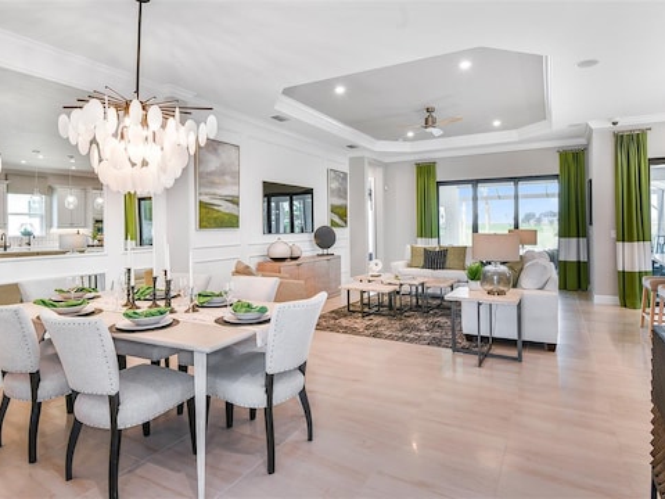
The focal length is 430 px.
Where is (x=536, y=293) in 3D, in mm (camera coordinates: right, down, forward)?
(2006, 429, 4244)

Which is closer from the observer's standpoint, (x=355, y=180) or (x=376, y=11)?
(x=376, y=11)

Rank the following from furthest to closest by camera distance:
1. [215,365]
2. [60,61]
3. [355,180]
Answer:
[355,180], [60,61], [215,365]

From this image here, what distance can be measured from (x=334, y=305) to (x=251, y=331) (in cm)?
454

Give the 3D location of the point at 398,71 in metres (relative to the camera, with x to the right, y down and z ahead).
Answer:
(0.73, -1.97, 4.78)

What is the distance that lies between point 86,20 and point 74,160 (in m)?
1.33

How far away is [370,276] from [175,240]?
272 centimetres

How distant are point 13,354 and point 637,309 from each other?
718 cm

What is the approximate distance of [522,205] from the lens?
863cm

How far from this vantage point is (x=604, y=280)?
6660 mm

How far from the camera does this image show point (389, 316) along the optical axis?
5767 mm

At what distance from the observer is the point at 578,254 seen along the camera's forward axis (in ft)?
26.2

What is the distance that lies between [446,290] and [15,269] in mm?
5750

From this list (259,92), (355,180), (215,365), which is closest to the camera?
(215,365)

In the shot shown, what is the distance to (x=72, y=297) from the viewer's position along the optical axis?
2823 millimetres

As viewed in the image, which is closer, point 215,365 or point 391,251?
point 215,365

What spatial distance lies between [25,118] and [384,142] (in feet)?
21.1

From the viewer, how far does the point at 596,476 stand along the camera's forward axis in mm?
2114

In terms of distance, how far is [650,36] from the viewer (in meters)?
3.58

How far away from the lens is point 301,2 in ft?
9.74

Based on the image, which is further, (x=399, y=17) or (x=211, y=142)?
(x=211, y=142)

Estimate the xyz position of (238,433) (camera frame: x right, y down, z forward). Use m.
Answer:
(-0.57, 1.12, 2.62)

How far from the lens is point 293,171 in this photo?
280 inches
